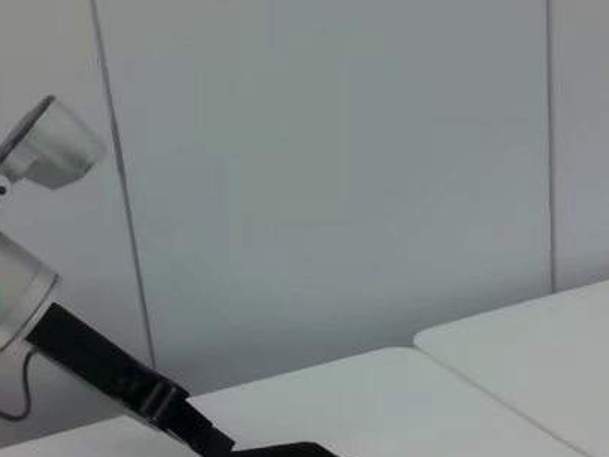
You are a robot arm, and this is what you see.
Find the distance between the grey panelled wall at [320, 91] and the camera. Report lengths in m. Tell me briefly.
The distance from the camera to the grey panelled wall at [320, 91] is 0.775 m.
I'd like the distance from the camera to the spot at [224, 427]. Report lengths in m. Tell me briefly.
The camera sees the spot at [224, 427] at a depth of 0.676 m.
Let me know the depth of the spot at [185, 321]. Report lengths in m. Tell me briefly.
From the viewpoint of this photo, the spot at [185, 321] is 0.796 m away.
